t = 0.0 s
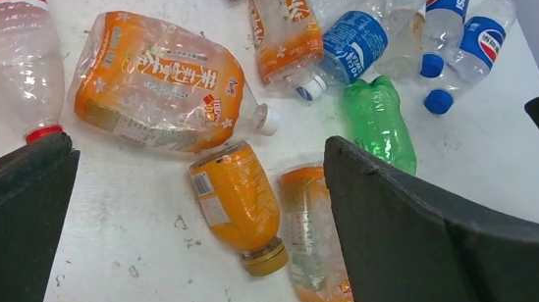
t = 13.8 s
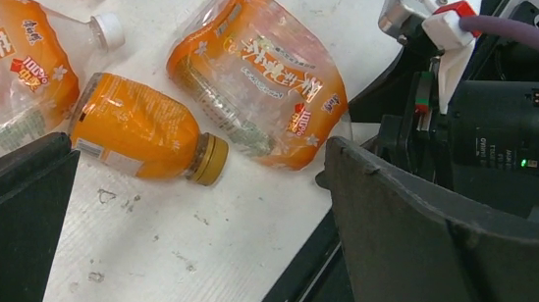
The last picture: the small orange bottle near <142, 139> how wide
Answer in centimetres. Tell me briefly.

6.5 cm wide.

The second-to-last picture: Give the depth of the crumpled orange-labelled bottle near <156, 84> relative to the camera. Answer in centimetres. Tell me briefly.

About 37.5 cm from the camera.

